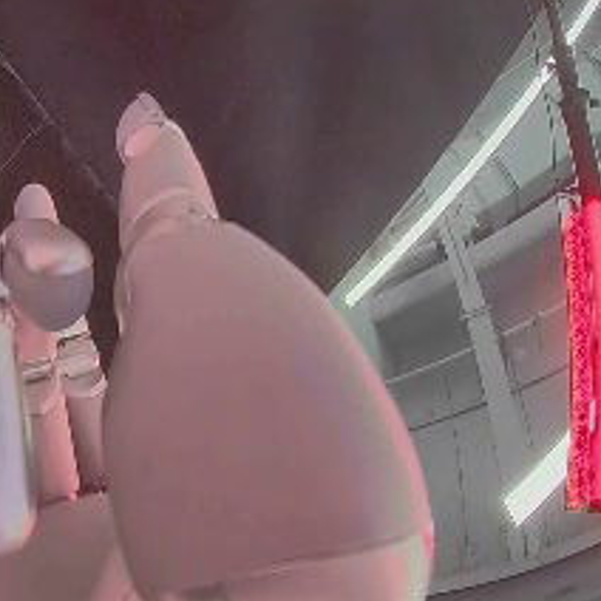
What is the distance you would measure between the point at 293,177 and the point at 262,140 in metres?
0.13

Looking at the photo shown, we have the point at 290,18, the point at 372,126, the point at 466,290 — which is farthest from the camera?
the point at 466,290

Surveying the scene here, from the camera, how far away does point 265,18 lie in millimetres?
754

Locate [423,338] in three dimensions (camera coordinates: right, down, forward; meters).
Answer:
(0.927, 0.229, 2.915)

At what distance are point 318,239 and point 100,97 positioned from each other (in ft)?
2.33

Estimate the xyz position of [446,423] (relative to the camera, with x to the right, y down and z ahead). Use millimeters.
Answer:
(999, 642, 2558)

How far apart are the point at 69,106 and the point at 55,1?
213 millimetres

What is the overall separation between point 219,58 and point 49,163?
0.46 meters

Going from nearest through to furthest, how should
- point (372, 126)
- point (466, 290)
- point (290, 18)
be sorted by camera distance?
point (290, 18), point (372, 126), point (466, 290)

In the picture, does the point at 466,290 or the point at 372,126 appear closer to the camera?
the point at 372,126

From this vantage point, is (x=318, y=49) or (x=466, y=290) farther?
(x=466, y=290)

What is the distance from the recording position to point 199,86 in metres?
0.81

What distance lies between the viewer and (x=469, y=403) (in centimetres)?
254.2

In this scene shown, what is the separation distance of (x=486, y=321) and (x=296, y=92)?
196.4cm

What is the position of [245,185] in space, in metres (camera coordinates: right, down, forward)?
(-0.142, -0.246, 1.012)

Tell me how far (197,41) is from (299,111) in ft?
0.94

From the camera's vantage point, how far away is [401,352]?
2950mm

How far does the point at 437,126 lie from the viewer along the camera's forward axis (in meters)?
1.04

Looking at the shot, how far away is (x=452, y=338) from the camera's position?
277.8 centimetres

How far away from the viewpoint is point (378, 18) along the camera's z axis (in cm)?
82.6

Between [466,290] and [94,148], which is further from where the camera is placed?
[466,290]

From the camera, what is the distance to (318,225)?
1.16m

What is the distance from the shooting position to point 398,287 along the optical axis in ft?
9.69
